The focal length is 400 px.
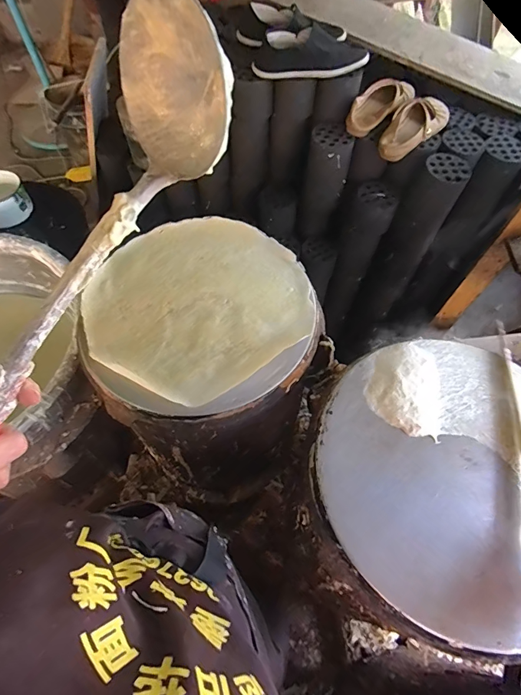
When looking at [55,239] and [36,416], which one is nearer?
[36,416]

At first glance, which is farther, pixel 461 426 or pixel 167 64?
pixel 461 426

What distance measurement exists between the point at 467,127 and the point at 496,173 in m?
0.131

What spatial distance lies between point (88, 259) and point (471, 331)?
66.08 inches

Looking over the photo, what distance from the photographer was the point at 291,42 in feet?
2.771

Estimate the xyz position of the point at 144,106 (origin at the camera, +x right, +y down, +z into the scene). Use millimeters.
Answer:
(-75, -157, 258)

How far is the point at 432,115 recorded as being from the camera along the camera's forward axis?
0.879m

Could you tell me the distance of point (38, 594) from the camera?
24.1cm

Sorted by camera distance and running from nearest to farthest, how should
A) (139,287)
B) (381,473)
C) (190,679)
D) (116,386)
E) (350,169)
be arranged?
(190,679) < (381,473) < (116,386) < (139,287) < (350,169)

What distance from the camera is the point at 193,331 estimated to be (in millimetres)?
611

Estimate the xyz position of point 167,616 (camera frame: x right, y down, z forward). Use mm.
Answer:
(-66, 190, 280)

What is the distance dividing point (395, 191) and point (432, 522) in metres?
0.774

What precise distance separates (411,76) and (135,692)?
4.387 feet

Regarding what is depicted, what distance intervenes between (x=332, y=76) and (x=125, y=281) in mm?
651

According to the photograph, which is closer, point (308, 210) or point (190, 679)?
point (190, 679)

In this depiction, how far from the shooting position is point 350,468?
1.671ft

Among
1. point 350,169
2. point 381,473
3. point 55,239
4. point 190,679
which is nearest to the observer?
point 190,679

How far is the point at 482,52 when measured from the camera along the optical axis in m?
1.032

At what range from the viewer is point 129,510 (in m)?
0.446

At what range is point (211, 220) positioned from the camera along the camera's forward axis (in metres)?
0.729

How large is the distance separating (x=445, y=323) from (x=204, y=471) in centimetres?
92.1

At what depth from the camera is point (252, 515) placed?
1.129m

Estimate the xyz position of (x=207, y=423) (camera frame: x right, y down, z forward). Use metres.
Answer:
(-0.076, 0.109, 0.566)
